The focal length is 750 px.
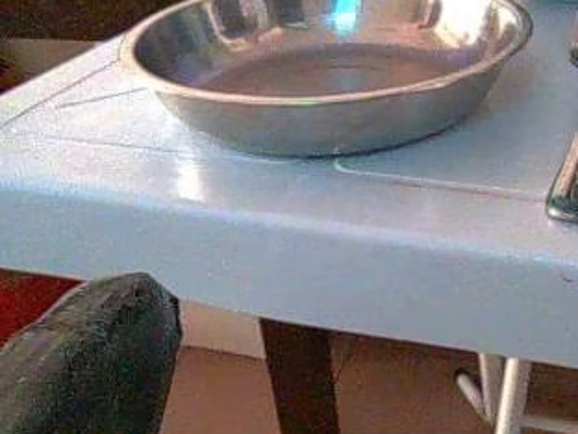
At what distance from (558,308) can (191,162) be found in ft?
0.45

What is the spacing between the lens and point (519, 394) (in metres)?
0.69

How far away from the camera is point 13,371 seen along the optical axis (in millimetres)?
73

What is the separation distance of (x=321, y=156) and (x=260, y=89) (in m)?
0.07

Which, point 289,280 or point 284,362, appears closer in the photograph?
point 289,280

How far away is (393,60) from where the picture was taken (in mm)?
335

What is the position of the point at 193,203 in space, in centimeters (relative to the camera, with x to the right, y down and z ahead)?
(-3.0, -0.4, 24.7)

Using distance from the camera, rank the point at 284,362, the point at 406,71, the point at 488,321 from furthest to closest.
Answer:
the point at 284,362
the point at 406,71
the point at 488,321

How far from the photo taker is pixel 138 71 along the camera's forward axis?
273mm

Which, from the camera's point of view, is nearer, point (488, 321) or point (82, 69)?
point (488, 321)

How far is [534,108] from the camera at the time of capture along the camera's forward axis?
28.2 centimetres

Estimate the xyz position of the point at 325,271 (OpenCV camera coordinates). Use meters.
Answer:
(0.011, 0.017, 0.236)

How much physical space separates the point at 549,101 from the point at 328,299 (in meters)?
0.12

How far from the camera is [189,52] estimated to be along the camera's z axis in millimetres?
330

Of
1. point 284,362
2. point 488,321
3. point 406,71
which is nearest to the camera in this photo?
point 488,321

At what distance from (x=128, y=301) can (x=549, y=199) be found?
0.537 ft

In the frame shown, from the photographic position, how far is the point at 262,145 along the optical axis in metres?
0.26

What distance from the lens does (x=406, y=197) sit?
235 mm

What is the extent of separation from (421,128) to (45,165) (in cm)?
13.5

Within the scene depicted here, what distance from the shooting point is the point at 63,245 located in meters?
0.28

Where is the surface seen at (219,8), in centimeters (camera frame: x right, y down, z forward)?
(-3.1, -9.3, 34.9)
